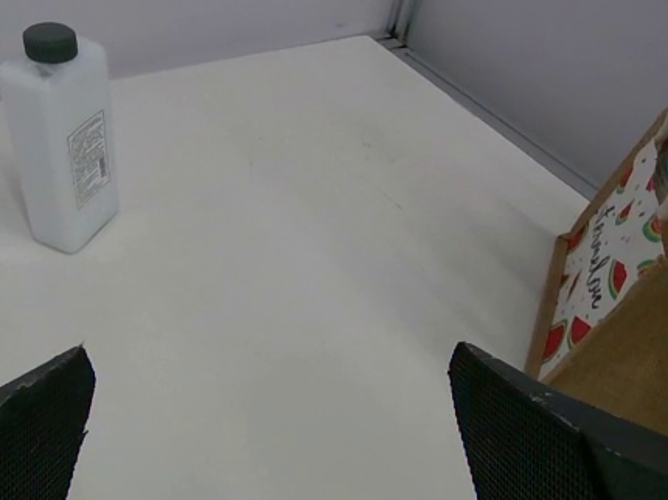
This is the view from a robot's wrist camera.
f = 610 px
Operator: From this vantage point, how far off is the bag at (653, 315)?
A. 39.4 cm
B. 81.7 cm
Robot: A. 39.4 cm
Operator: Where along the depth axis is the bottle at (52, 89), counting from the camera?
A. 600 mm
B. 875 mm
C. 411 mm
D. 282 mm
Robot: C. 411 mm
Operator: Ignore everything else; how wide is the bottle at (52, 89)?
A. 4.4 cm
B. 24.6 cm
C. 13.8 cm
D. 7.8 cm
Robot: D. 7.8 cm
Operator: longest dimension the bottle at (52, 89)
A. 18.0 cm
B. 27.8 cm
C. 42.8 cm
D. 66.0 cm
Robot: A. 18.0 cm
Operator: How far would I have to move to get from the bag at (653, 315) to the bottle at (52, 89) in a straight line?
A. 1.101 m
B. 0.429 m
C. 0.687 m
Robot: B. 0.429 m
